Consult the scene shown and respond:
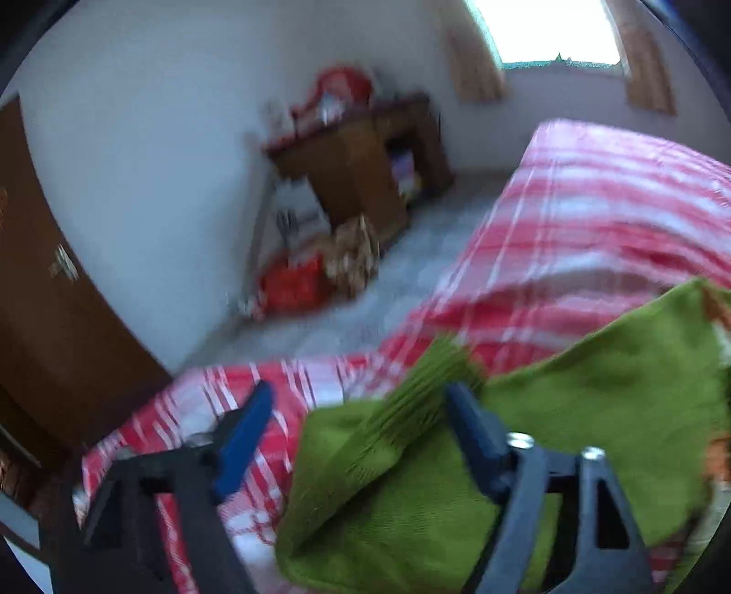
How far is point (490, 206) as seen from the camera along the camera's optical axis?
1486 millimetres

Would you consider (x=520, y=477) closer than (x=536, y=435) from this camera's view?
Yes

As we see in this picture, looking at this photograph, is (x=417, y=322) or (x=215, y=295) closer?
(x=417, y=322)

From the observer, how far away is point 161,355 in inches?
46.31

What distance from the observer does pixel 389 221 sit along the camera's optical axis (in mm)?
1441

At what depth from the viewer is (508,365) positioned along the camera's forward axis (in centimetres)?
14.8

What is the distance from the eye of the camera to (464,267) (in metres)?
0.260

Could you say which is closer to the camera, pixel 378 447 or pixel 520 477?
pixel 520 477

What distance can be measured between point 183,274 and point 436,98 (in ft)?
6.493

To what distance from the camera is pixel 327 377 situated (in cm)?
30.8

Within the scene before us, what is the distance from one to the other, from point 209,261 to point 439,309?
4.537 feet

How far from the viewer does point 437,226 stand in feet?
4.943

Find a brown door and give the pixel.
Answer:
(41, 283)

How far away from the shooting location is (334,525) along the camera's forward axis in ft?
0.359

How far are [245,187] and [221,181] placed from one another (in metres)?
0.146

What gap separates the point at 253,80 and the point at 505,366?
1858 mm

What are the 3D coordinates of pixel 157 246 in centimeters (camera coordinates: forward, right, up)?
(107.1, -95.3, 31.2)

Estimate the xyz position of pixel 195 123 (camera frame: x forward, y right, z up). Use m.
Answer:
(1.025, -0.830, 0.967)
